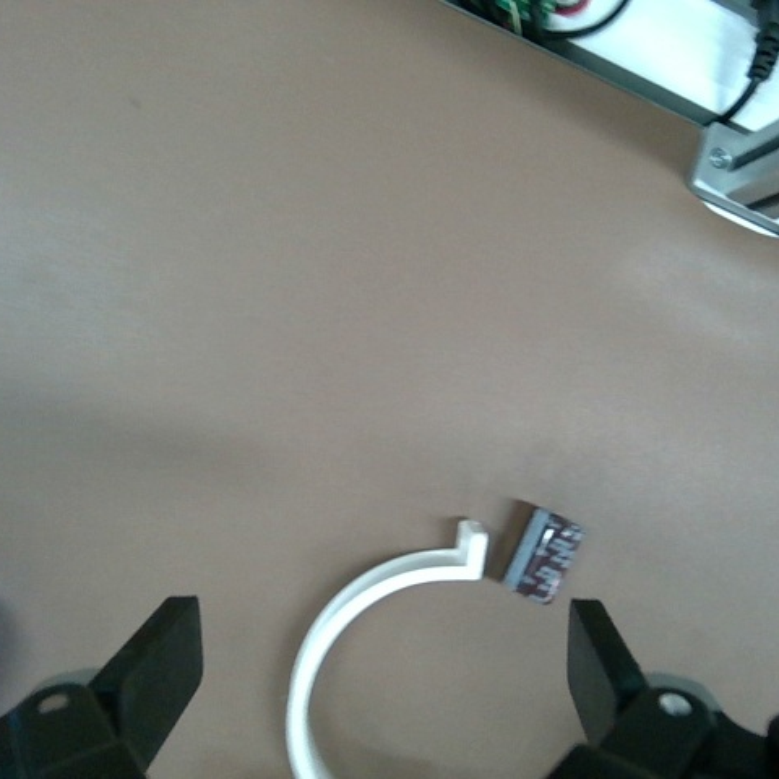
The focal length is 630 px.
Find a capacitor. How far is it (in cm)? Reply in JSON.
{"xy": [547, 555], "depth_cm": 34.4}
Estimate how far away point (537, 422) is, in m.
0.35
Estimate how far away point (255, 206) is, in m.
0.32
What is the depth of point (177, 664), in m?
0.14
